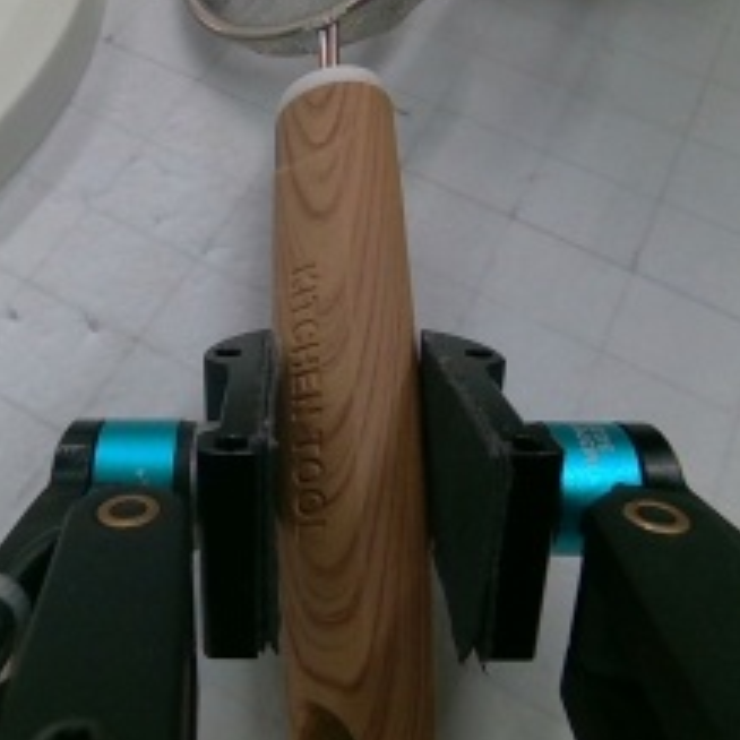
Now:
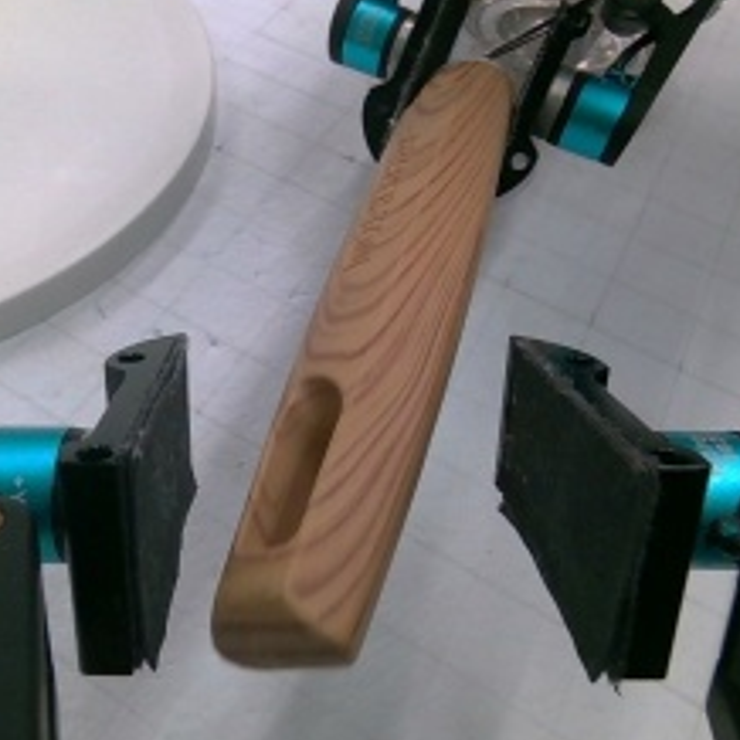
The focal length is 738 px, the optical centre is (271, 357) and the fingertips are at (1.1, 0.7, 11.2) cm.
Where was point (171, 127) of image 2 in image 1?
[31, 10]
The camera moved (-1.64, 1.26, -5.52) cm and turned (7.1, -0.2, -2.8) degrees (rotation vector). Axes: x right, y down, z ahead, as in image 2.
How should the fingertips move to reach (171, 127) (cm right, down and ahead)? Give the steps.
Same point in image 1: (31, 10)
Lens distortion: small
Corrected for the turn = (31, 10) rotated by (-7.1, 0.2, 2.8) degrees = (60, 106)
Disparity in x = 60 - 171 = -111 px
Pixels from centre = 60 - 271 = -211 px
Depth = (focal length * move right - pixels from centre * move ahead) / disparity = (738 * (-1.64) - (-211) * (-5.52)) / (-111) = (-1210.32 - 1164.72) / (-111) = -2375.04 / (-111) = 21.4 cm
Right of the camera = (x - centre x) * depth / focal length = (171 - 271) * 21.4 / 738 = -2.9 cm
Down from the camera = (y - centre y) * depth / focal length = (127 - 357) * 21.4 / 738 = -6.7 cm
From the fingertips = (right, down, depth) - fingertips = (-2.9, -6.7, 21.4) - (1.1, 0.7, 11.2) = (-4.0, -7.4, 10.2) cm
Is that point where the fingertips would close? no
